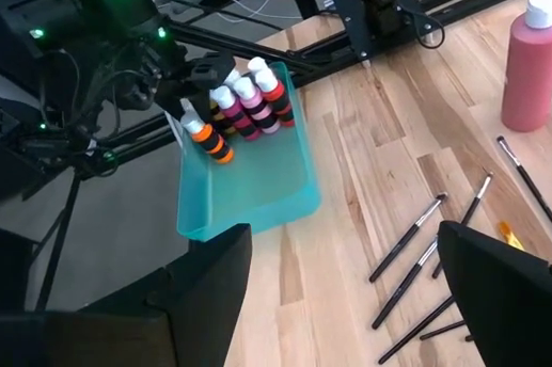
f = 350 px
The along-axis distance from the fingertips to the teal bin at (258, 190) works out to 38.0 centimetres.
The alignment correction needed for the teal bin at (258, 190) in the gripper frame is 10.2 centimetres left and 14.6 centimetres down.
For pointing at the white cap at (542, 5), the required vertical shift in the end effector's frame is up.
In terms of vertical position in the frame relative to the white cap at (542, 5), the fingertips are further down.
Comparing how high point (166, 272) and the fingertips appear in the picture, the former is lower.
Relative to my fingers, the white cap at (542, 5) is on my right.
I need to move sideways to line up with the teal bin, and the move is 10.2 centimetres left.
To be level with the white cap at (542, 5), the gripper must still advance 23.6 centimetres.
